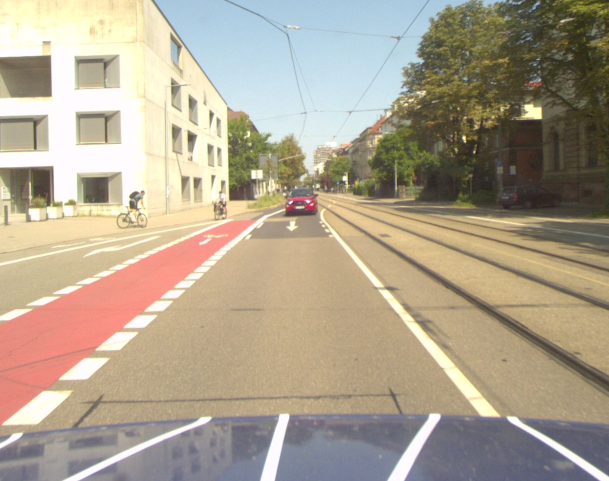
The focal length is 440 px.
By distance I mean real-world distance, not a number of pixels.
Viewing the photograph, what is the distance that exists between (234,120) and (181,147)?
27826 mm

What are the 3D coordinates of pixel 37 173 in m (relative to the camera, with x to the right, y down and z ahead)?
(-18.36, -4.61, 29.33)

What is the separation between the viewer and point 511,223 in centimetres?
1679

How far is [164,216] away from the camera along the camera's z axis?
27595mm

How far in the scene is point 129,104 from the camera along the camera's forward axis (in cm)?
2486

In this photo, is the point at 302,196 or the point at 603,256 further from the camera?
the point at 302,196

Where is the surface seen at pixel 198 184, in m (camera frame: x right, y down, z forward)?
(-9.64, -5.13, 39.07)

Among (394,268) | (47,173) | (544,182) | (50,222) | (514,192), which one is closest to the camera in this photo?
(394,268)

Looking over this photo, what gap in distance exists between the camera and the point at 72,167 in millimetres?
25296

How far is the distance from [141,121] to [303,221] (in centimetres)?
1243

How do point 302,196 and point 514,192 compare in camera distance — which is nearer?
point 302,196

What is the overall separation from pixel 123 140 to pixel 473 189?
25.9 m

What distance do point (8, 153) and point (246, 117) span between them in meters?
37.0

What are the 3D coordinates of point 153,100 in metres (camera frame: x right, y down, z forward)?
(-9.34, -8.59, 26.21)

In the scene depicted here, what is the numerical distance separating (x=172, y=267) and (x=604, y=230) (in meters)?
12.9

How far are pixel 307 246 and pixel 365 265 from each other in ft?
9.99

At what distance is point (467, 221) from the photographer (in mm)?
18379

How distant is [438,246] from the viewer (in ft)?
36.6

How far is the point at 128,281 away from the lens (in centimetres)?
853

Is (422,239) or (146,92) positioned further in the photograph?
(146,92)

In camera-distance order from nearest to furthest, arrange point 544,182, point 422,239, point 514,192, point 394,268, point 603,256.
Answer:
point 394,268 → point 603,256 → point 422,239 → point 514,192 → point 544,182

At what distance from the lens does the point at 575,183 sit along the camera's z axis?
3099 centimetres

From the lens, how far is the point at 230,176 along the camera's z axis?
183 ft
